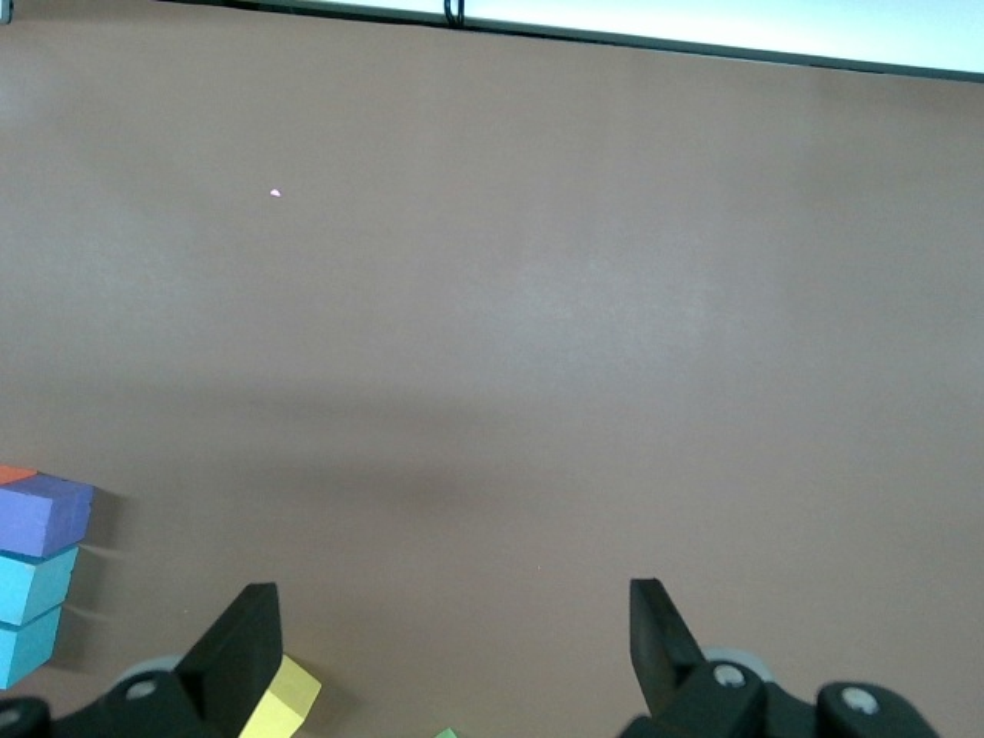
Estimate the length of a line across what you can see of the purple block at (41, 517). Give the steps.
Physical size: about 7.8 cm
Edge pixels: (35, 555), (49, 478)
Size in the image = sqrt((49 - 35)^2 + (555 - 478)^2) = 78 px
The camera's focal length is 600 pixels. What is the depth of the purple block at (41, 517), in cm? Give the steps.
Distance = focal length * physical size / size in the image = 600 * 7.8 / 78 = 60.0 cm
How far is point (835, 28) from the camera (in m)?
0.577
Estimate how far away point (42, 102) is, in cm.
61.4
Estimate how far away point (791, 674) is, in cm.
62.4
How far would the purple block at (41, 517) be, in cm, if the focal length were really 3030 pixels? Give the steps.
Distance = focal length * physical size / size in the image = 3030 * 7.8 / 78 = 303.0 cm
